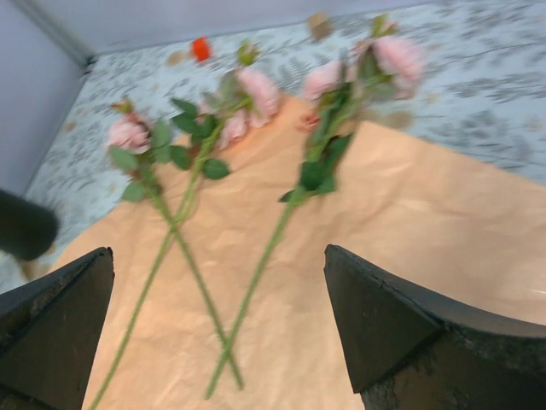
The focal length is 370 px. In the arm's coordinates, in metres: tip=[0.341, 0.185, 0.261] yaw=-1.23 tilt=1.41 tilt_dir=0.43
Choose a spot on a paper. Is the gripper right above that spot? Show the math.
Paper: at (451, 222)
Where the gripper would land: (347, 344)
Gap right in the picture ≈ 0.110 m
Gap up in the picture ≈ 0.088 m
Picture right, in the arm's axes = (cos(yaw), sin(yaw)) = (cos(-1.23), sin(-1.23)) = (0.334, -0.942)
Picture up, in the arm's axes = (-sin(yaw), cos(yaw)) = (0.942, 0.334)
Move = gap right * picture right + gap up * picture up = 0.110 * (0.334, -0.942) + 0.088 * (0.942, 0.334) = (0.120, -0.074) m
Target = tip + move = (0.341, 0.185) + (0.120, -0.074) = (0.461, 0.111) m
Distance to move = sqrt(0.120^2 + (-0.074)^2) = 0.141 m
Lined up (within 0.02 m)? 0.141 >= 0.02, so no
